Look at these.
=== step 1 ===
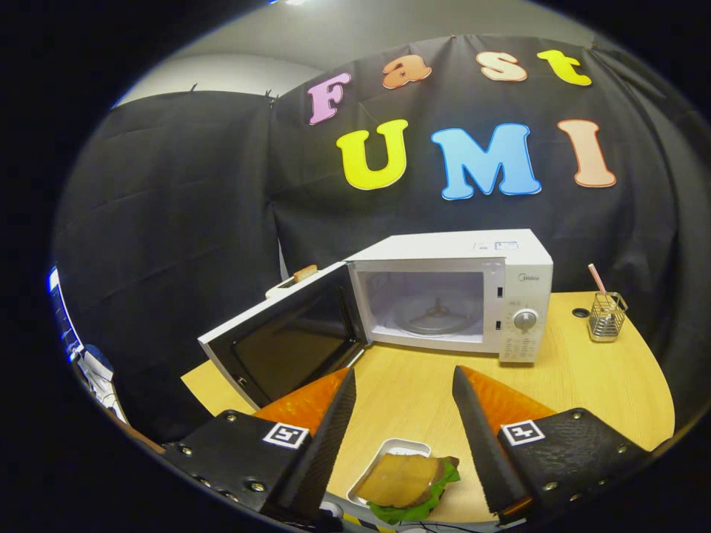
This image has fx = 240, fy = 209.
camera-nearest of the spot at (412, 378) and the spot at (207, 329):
the spot at (412, 378)
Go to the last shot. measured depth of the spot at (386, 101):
76.7 cm
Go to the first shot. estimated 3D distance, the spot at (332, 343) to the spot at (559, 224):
75.1 cm
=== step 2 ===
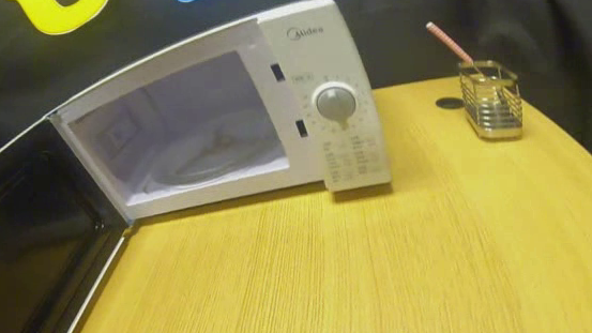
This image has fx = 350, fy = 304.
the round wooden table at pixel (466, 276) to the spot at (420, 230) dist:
7.8 cm
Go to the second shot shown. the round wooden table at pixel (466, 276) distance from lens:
27.1 cm
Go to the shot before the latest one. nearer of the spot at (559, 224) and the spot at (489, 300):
the spot at (489, 300)
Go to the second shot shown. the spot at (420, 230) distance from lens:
33.7 cm
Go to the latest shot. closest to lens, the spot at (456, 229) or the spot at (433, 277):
the spot at (433, 277)
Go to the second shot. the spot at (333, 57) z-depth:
31.9 cm
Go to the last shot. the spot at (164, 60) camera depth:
33.6 cm
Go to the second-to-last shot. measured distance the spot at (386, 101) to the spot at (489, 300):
95.4 cm
